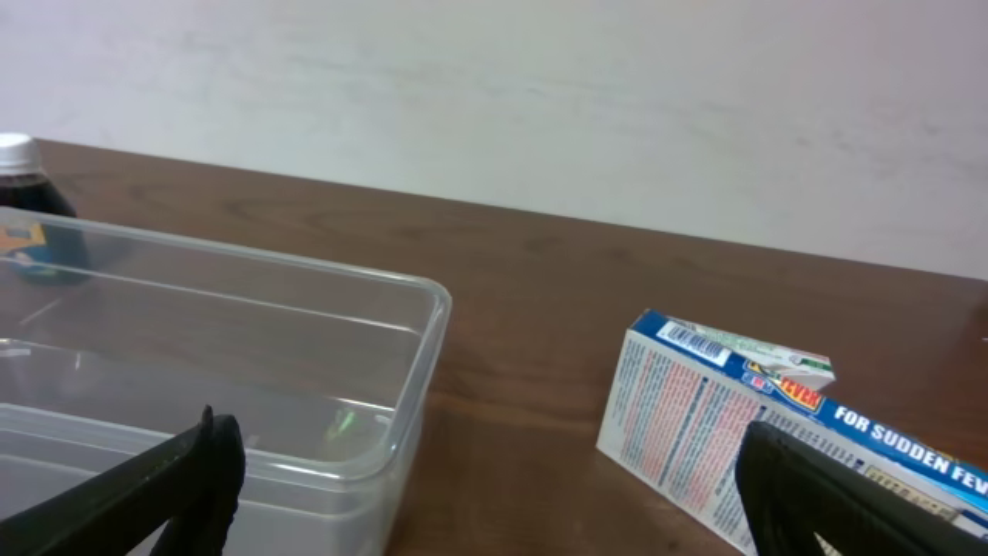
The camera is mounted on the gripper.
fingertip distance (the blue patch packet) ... 18.4 cm
